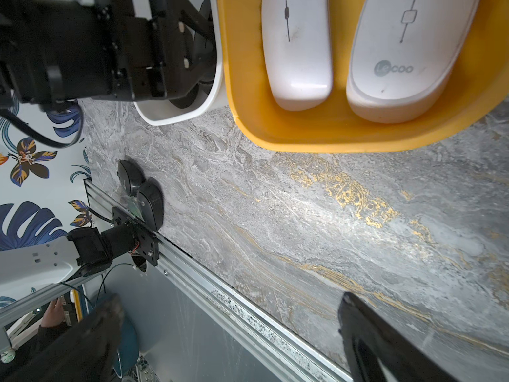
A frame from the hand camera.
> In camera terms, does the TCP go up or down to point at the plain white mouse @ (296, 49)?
Up.
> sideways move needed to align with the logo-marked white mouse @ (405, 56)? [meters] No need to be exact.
Right: 0.10 m.
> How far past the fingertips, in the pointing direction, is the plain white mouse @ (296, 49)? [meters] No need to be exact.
Around 0.13 m.
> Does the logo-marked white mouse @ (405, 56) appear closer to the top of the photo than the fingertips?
Yes.
